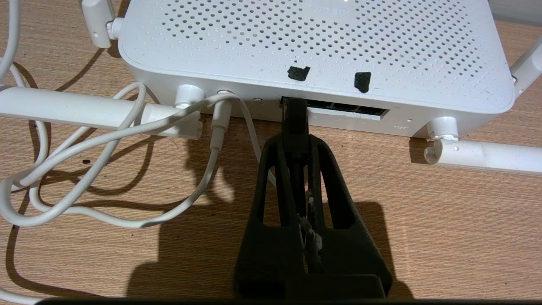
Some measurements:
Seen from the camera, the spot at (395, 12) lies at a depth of 0.147 meters.
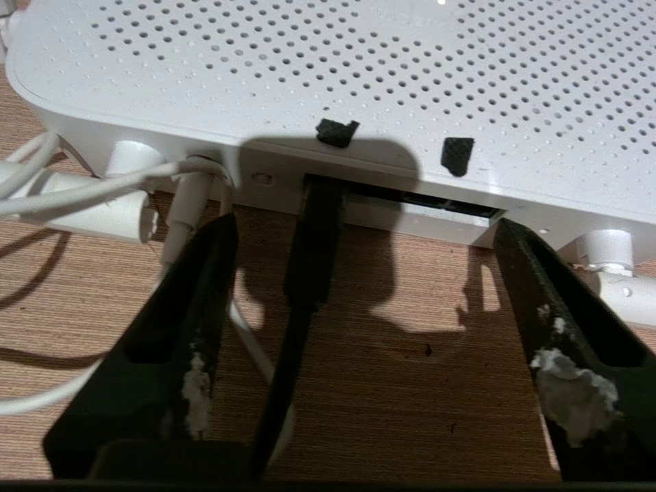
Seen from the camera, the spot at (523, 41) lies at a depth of 0.124 meters.
